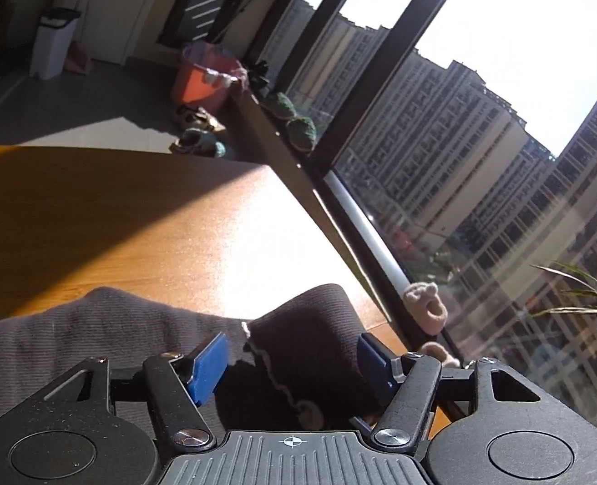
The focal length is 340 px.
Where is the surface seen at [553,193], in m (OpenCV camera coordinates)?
(0.769, -0.156, 0.805)

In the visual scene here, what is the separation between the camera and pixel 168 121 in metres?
1.604

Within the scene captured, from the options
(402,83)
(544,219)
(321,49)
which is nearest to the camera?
(544,219)

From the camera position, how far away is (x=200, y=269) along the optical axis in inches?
9.94

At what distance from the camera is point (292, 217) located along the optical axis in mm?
381

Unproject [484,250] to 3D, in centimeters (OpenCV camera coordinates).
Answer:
(60.3, 2.0, 99.0)

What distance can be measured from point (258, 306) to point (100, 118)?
1.520m

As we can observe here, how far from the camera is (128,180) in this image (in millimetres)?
282

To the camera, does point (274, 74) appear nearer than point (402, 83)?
No

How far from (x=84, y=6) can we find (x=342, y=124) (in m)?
1.837

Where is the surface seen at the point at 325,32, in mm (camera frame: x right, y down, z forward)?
(155, -1163, 1629)

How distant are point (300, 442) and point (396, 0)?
1.716m

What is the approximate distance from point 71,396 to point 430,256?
3.890 ft

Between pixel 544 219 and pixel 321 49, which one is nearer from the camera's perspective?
pixel 544 219

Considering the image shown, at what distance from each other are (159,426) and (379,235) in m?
1.173

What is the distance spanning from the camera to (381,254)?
112.6cm

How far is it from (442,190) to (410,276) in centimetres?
32.0

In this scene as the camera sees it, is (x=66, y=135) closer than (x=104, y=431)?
No

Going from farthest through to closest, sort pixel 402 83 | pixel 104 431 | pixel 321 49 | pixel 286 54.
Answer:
pixel 286 54, pixel 321 49, pixel 402 83, pixel 104 431

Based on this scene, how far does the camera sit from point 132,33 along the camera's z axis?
177.9cm

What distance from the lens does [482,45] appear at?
928mm

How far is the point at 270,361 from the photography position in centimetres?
20.3

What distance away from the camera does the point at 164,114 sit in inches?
64.47
